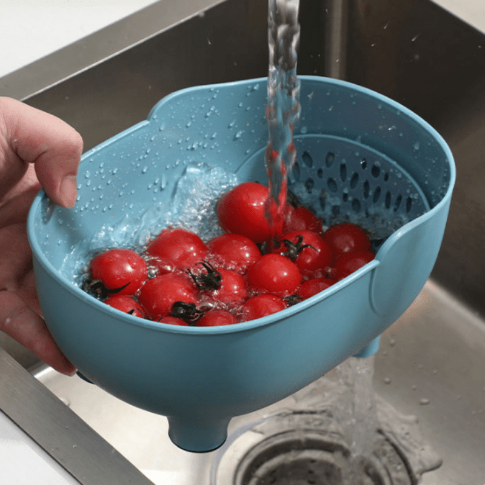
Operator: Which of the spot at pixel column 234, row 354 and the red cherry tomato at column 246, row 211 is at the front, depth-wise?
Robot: The spot at pixel column 234, row 354, it seems.
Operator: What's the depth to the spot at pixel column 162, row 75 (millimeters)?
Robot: About 683 millimeters.
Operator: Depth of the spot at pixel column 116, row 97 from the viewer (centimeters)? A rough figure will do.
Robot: 67 centimeters.
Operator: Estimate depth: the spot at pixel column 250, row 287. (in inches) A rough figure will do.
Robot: About 23 inches.
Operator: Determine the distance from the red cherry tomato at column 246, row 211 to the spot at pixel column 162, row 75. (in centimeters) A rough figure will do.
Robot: Just about 12 centimeters.
